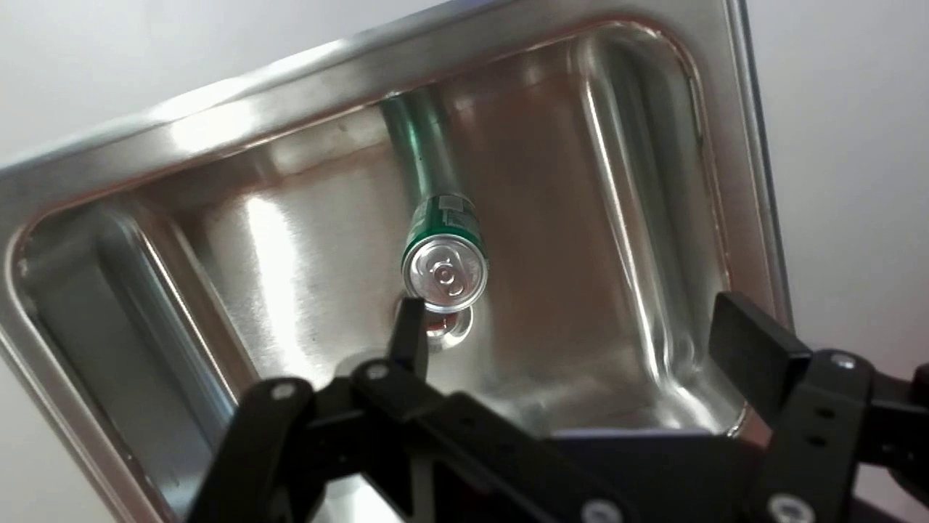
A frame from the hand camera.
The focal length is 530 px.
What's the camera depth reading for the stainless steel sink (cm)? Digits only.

40.8

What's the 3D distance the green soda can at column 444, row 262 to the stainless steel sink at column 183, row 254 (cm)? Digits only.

21.7

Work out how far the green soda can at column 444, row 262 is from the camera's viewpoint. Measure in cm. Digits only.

33.2

